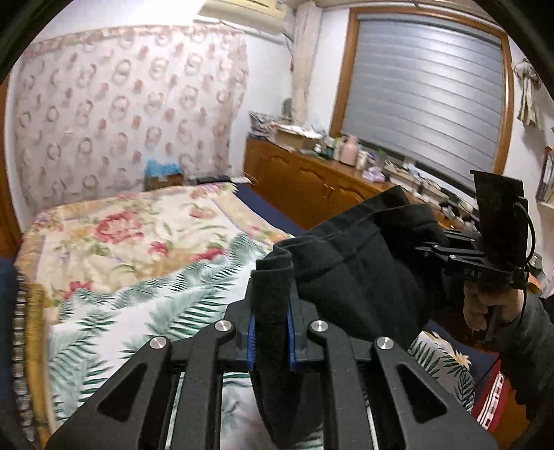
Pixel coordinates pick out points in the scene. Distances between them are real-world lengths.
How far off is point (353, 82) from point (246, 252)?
1813 millimetres

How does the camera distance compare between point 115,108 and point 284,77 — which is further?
point 284,77

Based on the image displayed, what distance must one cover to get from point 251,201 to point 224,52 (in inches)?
58.64

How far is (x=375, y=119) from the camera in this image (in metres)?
1.45

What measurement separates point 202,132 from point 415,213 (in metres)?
1.97

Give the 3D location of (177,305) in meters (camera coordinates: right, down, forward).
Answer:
(-0.135, 0.101, 0.277)

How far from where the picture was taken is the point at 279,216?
118.0 cm

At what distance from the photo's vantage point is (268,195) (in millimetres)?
2012

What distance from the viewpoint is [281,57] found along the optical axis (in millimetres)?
1717

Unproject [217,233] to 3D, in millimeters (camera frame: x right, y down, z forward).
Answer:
(-241, -8, 933)

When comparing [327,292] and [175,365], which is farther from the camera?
[327,292]

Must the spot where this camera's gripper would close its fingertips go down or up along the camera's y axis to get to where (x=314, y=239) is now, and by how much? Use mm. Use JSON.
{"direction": "up", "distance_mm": 31}

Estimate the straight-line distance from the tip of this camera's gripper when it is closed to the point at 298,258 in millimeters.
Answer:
32

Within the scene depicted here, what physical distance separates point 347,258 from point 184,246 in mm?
772

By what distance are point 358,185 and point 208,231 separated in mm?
952

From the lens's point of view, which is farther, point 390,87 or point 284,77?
point 284,77

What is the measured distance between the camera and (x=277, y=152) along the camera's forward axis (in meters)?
1.78

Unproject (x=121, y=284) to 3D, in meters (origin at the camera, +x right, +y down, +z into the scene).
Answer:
(-0.503, 0.164, 0.579)

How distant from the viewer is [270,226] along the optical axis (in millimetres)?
1055

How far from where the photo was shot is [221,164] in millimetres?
2025

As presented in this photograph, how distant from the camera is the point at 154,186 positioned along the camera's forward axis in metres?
1.50

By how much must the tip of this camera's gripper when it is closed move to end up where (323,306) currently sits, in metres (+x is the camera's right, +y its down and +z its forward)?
(0.034, 0.013, 0.004)

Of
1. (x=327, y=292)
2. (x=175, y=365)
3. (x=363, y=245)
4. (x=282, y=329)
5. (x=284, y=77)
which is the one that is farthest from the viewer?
(x=284, y=77)

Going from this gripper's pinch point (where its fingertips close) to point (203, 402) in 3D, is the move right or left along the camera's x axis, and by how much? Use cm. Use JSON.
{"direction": "left", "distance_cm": 1.8}

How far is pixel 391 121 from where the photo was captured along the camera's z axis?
134.0 cm

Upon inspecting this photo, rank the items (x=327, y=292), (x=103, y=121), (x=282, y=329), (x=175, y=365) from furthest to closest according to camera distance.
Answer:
(x=103, y=121), (x=327, y=292), (x=282, y=329), (x=175, y=365)

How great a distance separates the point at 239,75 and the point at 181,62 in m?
0.59
